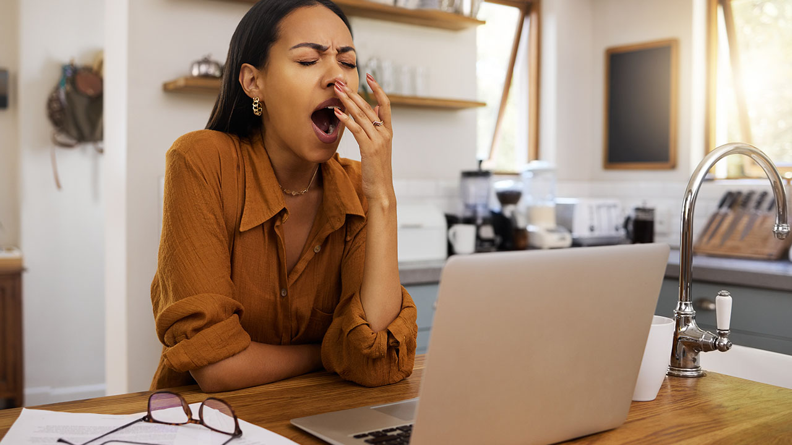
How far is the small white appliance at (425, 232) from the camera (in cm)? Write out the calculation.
Edge pixels: (422, 203), (422, 261)
Actual span parallel to the image plane ≈ 25.7 cm
Span in the image = 261 - 203 = 58 px
Focal length ≈ 720 px
Depth = focal length * actual span / span in the image = 720 * 25.7 / 58 = 319.0 cm
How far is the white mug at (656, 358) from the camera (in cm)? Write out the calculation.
Edge pixels: (666, 317), (645, 401)
Actual span parallel to the image plane ≈ 13.3 cm
Span in the image = sqrt((666 - 645)^2 + (401 - 317)^2) = 87 px
Depth = focal length * actual span / span in the image = 720 * 13.3 / 87 = 110.1 cm
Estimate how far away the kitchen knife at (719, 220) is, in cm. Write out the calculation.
Edge pixels: (740, 191), (706, 242)
Actual span parallel to the image plane ≈ 29.7 cm
Span in the image = sqrt((740 - 706)^2 + (242 - 191)^2) = 61 px
Depth = focal length * actual span / span in the image = 720 * 29.7 / 61 = 350.6 cm
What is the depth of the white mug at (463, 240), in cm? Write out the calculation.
Edge pixels: (462, 223), (462, 254)
Actual span parallel to the image plane ≈ 14.3 cm
Span in the image = 254 - 223 = 31 px
Depth = focal length * actual span / span in the image = 720 * 14.3 / 31 = 332.1 cm
